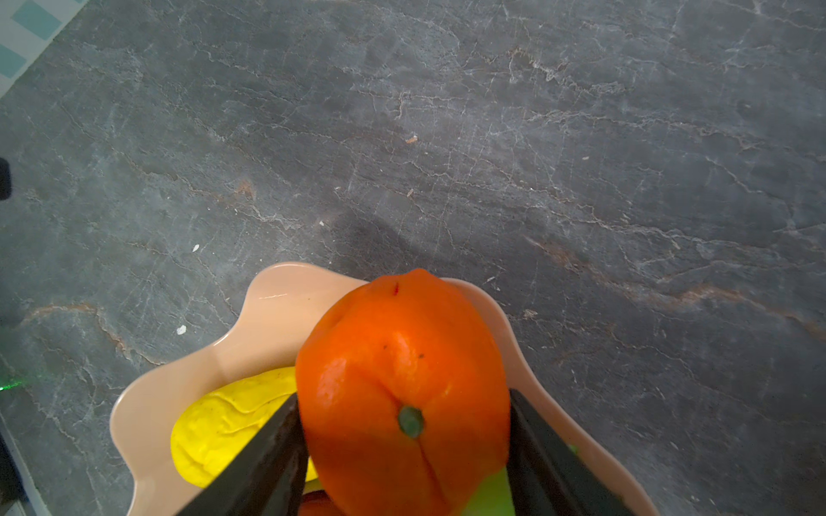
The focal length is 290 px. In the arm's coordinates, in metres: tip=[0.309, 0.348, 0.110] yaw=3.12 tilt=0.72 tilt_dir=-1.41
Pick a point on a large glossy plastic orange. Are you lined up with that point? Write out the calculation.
Large glossy plastic orange: at (402, 379)
Where the gripper would land if it went straight down: (402, 411)
Offset right in the image ~ 0.003 m
Offset up in the image ~ 0.012 m
Image right, in the arm's axes = (cos(yaw), sin(yaw)) = (cos(3.12), sin(3.12)) = (-1.000, 0.022)
Image up, in the arm's axes = (-sin(yaw), cos(yaw)) = (-0.022, -1.000)
Move = offset right * image right + offset up * image up = 0.003 * (-1.000, 0.022) + 0.012 * (-0.022, -1.000) = (-0.003, -0.012) m
Goal = tip + move = (0.309, 0.348) + (-0.003, -0.012) = (0.306, 0.336) m
Length of the move = sqrt((-0.003)**2 + (-0.012)**2) = 0.012 m
Lined up (within 0.02 m)? 0.012 < 0.02, so yes
